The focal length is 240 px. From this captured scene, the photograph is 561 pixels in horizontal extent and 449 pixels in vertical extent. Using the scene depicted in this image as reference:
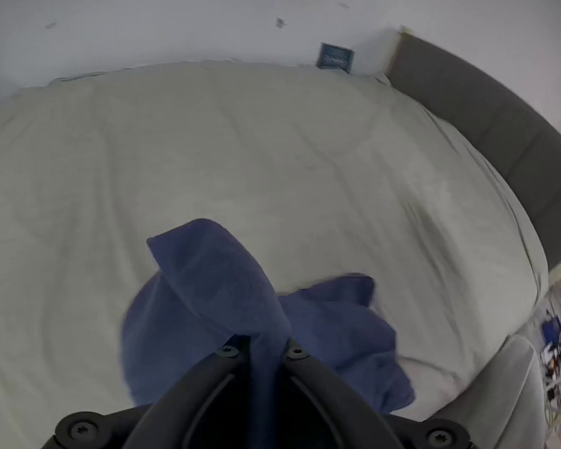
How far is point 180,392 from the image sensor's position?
0.191 feet

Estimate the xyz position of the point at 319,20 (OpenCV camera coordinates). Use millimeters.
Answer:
(186, -909, 818)

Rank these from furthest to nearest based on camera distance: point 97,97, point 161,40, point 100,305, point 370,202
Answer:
point 161,40 > point 97,97 > point 370,202 > point 100,305

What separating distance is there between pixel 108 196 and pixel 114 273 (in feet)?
0.409

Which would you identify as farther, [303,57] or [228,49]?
[303,57]

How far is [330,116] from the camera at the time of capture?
0.562 m

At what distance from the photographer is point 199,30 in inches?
28.90

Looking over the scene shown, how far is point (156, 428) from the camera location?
0.041 m

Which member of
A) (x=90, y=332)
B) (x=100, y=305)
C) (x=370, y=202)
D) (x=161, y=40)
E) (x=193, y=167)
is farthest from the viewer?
(x=161, y=40)

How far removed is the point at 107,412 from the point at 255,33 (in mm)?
1197

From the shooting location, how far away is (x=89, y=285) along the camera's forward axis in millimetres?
209

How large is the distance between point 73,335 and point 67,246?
119mm

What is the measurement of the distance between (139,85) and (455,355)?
0.922 metres

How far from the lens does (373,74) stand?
3.514 feet

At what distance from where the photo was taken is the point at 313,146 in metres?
0.454

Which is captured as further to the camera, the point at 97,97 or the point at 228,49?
the point at 228,49

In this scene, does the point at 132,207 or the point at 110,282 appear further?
the point at 132,207

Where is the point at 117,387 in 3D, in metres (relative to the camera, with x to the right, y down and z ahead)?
(-0.153, 0.154, 0.158)

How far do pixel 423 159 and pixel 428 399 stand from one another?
20.79 inches

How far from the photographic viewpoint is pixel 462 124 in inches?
26.52

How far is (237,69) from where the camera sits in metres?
0.720

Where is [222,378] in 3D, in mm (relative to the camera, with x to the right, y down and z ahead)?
(-19, 52, 68)

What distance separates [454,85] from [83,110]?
1.196 m
